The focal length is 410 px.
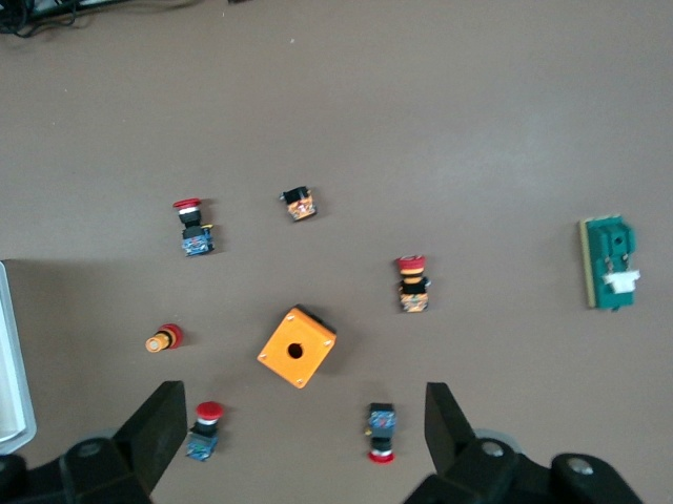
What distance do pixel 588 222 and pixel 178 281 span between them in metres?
0.58

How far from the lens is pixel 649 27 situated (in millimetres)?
527

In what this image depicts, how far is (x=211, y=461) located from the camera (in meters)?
0.62

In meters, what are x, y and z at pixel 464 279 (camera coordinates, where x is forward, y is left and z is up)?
(0.571, -0.175, -0.032)

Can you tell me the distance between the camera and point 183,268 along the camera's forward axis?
0.60 metres

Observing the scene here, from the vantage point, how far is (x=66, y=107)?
0.59 m

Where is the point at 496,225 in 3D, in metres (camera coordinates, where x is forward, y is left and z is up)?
(0.562, -0.217, 0.044)

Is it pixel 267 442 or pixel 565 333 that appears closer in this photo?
pixel 565 333

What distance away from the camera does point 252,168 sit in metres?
0.58

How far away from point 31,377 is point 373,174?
61.6 cm

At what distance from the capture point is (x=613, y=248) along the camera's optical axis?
507 mm

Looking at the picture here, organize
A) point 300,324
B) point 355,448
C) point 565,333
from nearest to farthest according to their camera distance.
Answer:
point 300,324
point 565,333
point 355,448

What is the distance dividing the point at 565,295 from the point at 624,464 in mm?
259

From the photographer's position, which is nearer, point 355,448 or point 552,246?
point 552,246

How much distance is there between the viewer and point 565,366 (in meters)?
0.57

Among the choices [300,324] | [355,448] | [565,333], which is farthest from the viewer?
[355,448]

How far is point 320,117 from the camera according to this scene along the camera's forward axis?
1.863 ft

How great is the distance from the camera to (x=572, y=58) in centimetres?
53.7

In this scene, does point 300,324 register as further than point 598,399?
No

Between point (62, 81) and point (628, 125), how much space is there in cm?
79.7

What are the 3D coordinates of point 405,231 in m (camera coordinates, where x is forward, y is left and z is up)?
(0.572, -0.092, 0.035)

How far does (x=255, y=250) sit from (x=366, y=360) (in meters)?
0.23

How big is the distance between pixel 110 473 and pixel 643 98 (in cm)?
68.4
